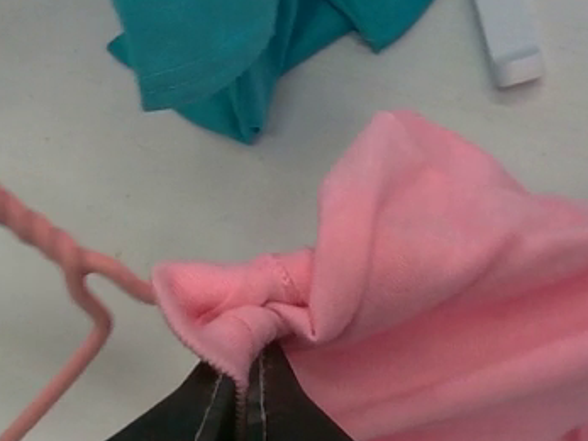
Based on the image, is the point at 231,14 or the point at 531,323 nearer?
the point at 531,323

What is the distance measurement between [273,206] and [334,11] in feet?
0.487

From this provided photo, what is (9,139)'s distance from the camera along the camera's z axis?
0.538 m

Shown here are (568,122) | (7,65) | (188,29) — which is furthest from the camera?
(7,65)

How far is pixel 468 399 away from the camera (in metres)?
0.201

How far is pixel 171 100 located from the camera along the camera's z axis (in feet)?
0.808

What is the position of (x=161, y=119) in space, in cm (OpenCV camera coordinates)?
(-10.0, -7.6, 50.8)

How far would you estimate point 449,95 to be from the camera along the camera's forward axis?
45.7 centimetres

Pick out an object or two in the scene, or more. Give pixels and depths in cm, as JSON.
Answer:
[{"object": "t-shirt", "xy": [548, 301], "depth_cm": 20.6}]

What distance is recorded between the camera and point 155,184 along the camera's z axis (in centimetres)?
48.8

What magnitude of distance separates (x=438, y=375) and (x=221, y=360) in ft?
0.339

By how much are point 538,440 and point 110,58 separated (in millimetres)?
448

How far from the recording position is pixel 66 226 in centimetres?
49.1

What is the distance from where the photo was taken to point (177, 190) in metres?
0.480

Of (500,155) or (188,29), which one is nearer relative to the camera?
(188,29)

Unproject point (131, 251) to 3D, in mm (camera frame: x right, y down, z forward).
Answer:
(-116, 23, 471)

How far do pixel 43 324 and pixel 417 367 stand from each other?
1.124ft

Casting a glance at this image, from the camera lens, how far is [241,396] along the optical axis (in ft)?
0.347
